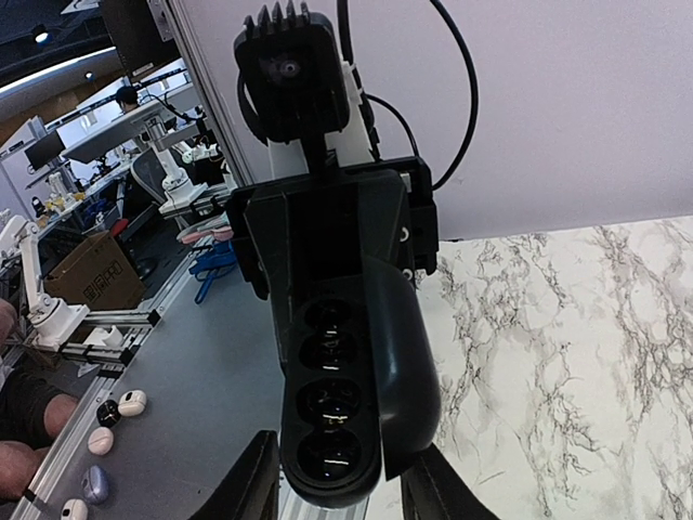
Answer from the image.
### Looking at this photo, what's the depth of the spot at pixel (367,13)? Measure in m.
The camera sees the spot at pixel (367,13) at a depth of 0.496 metres.

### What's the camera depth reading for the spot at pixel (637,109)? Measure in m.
By my estimate, the spot at pixel (637,109) is 0.460 metres from the camera.

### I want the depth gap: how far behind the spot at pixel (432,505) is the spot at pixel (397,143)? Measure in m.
With the spot at pixel (432,505) set to zero depth, the spot at pixel (397,143) sits at 0.564 metres.

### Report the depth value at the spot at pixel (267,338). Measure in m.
From the viewpoint of this photo, the spot at pixel (267,338) is 0.573 metres away.

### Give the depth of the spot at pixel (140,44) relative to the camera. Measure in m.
By my estimate, the spot at pixel (140,44) is 0.657 metres from the camera.

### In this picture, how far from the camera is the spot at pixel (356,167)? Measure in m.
The distance from the camera to the spot at pixel (356,167) is 0.176 metres.

